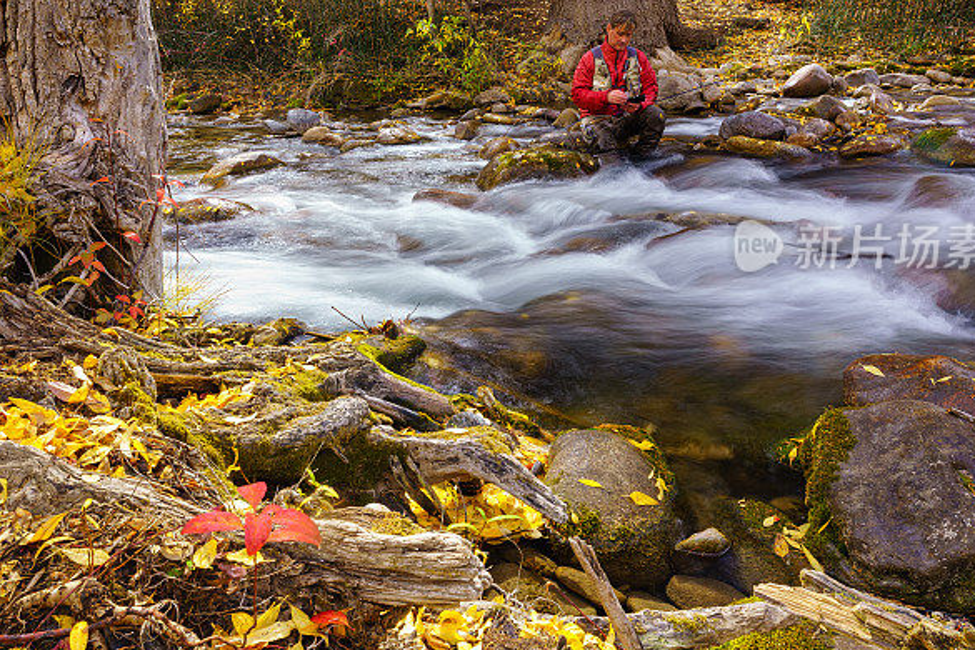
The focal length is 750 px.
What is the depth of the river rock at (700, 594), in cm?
268.0
